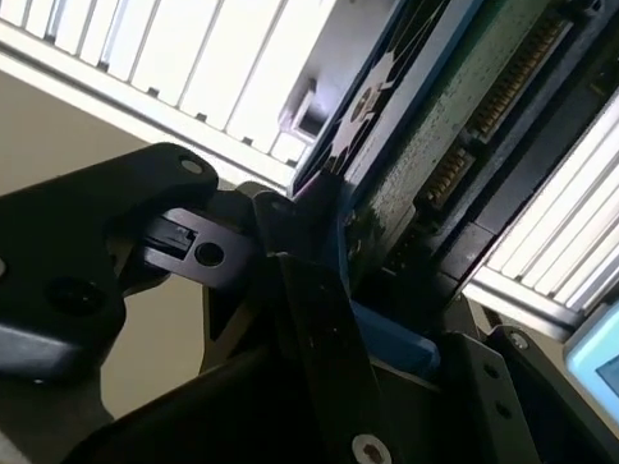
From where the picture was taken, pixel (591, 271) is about 0.456 meters away.
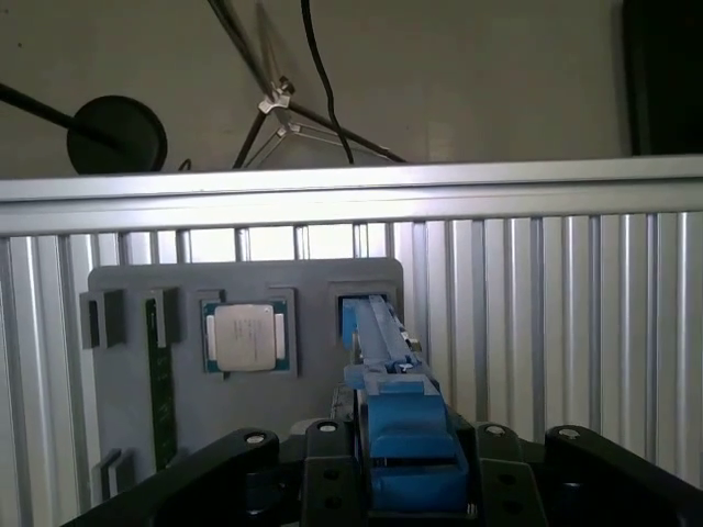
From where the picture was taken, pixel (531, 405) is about 0.299 meters away.
